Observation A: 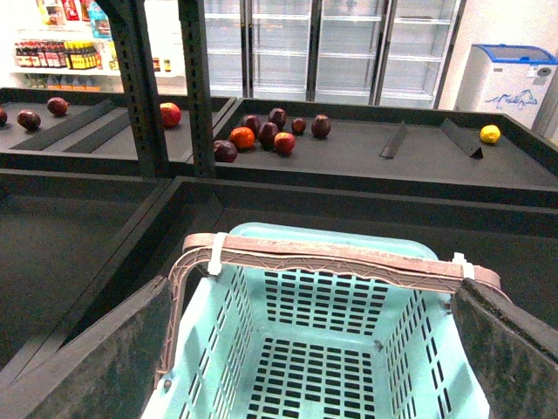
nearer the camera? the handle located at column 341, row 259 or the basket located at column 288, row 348 The handle
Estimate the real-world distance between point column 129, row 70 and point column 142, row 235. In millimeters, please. 373 millimetres
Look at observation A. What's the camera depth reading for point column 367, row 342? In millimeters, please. 562 millimetres
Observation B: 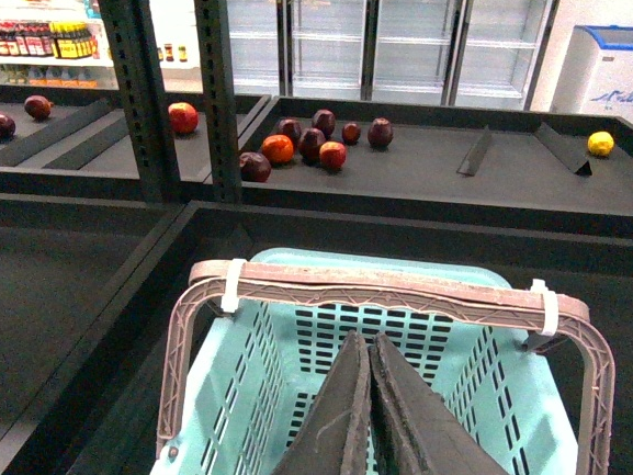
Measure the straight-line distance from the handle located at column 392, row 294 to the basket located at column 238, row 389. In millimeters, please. 195 millimetres
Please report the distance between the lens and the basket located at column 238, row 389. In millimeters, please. 391 millimetres
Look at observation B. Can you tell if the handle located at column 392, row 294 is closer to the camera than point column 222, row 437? Yes
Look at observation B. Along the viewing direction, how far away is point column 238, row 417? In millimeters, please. 389 millimetres
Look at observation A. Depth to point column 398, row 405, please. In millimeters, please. 458 millimetres
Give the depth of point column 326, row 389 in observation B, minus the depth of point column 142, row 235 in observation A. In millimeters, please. -601 millimetres
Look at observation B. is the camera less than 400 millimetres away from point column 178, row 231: No
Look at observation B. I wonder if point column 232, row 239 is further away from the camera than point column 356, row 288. Yes
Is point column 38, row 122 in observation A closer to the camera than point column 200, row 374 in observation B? No
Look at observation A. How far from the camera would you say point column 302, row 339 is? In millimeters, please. 570 millimetres
